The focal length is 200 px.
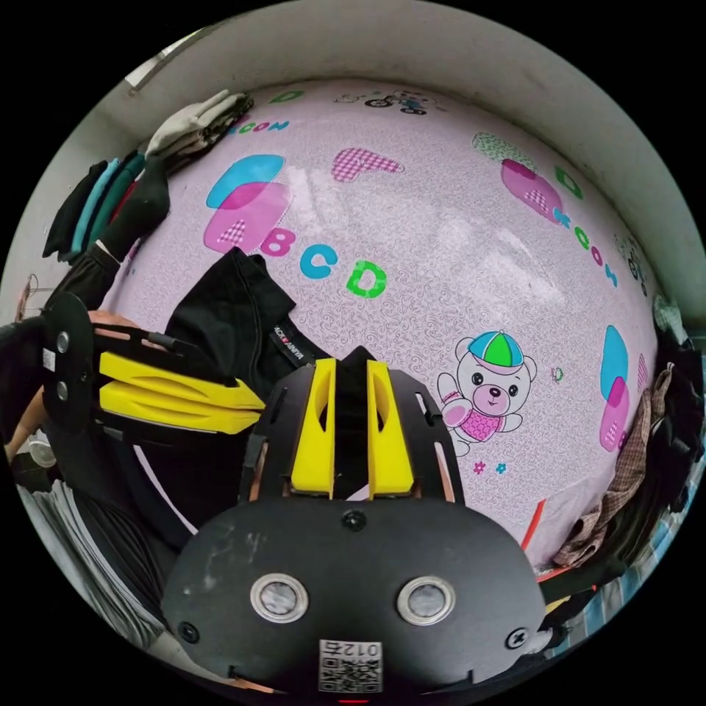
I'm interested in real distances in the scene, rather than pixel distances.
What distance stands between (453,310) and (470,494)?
0.238m

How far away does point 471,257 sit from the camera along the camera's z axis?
219 millimetres

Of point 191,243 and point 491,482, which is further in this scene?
point 191,243

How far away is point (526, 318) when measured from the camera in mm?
211

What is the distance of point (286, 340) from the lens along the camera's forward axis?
22.5 centimetres

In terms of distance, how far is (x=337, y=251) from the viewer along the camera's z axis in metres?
0.234

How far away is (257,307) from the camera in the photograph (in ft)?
0.736

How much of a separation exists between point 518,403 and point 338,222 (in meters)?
0.329

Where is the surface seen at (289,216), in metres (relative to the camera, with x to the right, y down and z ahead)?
(-0.092, -0.199, 0.241)

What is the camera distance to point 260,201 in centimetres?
24.7

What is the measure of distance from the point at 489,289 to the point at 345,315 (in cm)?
18.3

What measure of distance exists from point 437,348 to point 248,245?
0.941 feet

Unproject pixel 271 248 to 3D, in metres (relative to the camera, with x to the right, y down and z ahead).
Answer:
(-0.114, -0.148, 0.242)

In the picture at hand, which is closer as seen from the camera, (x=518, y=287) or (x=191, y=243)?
(x=518, y=287)

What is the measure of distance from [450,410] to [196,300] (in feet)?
1.170

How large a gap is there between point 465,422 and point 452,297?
0.486ft

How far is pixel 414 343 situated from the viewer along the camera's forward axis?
0.225m

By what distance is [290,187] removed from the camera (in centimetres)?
24.3

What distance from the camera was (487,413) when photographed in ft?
0.702

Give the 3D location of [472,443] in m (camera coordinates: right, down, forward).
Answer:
(0.143, 0.104, 0.214)
